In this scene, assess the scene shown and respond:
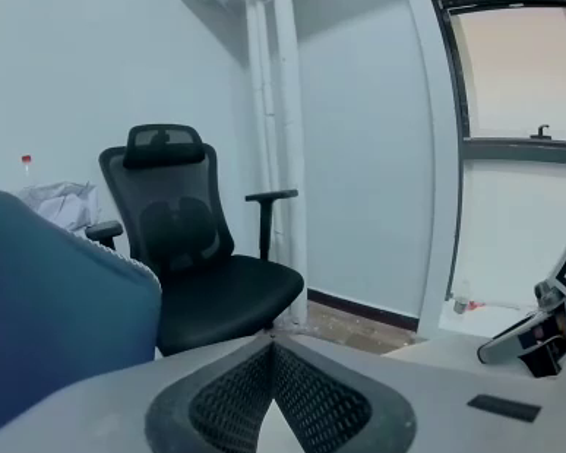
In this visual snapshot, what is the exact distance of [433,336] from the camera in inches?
34.96

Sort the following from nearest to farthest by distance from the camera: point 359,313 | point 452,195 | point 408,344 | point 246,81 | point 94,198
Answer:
point 94,198, point 452,195, point 408,344, point 359,313, point 246,81

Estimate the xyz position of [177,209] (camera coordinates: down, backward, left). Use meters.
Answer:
(-0.071, -0.850, 0.434)

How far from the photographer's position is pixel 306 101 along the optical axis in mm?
1064

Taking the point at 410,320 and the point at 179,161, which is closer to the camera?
the point at 179,161

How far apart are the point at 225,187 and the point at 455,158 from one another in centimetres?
111.7

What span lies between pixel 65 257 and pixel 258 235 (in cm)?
127.1

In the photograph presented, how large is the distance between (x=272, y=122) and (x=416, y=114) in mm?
616

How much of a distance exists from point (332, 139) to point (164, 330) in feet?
3.389

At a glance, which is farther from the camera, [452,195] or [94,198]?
[452,195]

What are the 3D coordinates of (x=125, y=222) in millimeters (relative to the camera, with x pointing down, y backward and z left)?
(-15, -706, 586)

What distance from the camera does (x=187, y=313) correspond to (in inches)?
21.71

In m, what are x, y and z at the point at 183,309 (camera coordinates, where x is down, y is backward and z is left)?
(0.239, -0.573, 0.283)

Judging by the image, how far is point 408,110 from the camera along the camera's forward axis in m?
0.792

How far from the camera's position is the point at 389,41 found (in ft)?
2.440

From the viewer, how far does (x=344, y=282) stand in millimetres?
1170

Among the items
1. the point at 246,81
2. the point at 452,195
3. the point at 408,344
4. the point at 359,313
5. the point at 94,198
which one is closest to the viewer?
the point at 94,198

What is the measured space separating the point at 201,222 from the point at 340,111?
82.4 centimetres

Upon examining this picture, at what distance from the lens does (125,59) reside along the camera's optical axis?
695 mm

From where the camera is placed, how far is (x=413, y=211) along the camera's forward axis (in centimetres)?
88.0

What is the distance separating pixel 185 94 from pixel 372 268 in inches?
50.65

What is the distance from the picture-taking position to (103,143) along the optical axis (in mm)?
700

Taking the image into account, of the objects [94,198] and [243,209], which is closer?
[94,198]
